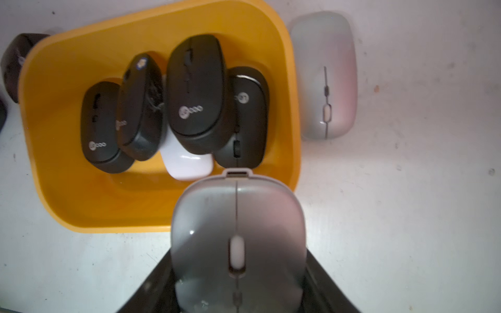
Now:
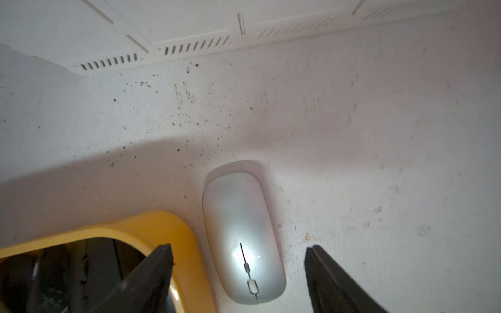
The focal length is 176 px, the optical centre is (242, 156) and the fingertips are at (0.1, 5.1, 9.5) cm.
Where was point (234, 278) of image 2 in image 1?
[310, 103]
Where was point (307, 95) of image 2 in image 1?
out of view
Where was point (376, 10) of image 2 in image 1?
out of view
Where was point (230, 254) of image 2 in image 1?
[311, 78]
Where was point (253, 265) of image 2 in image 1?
[332, 91]
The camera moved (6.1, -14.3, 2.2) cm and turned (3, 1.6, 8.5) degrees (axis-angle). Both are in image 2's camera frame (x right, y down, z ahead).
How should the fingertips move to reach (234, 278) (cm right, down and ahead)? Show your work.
Same point in image 1: (310, 103)
Lens distortion: small
Corrected for the turn = (310, 103) rotated by (-3, -1.6, -8.5) degrees = (296, 105)
Shift in y = 105 - 278 = -173 px
Pixels from centre = 105 - 156 = -51 px
Depth = (focal length × move down - pixels from centre × move ahead) / shift = (176 × (-14.3) - (-51) × 2.2) / (-173) = (-2516.8 - (-112.2)) / (-173) = -2404.6 / (-173) = 13.9 cm
Right of the camera ≈ -0.6 cm
Down from the camera ≈ 9.0 cm
Offset = (right, down, depth) - fingertips = (-0.6, 9.0, 13.9) - (0.1, 5.1, 9.5) = (-0.7, 3.9, 4.4) cm
Between the fingers? no
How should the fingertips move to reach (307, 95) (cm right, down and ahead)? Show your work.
Same point in image 1: out of view, so can't triangulate
Depth by eye ≈ 15.5 cm
Right of the camera ≈ 5.8 cm
Down from the camera ≈ -5.0 cm
Offset = (right, down, depth) - fingertips = (5.8, -5.0, 15.5) - (0.1, 5.1, 9.5) = (5.7, -10.1, 6.0) cm
Between the fingers? no
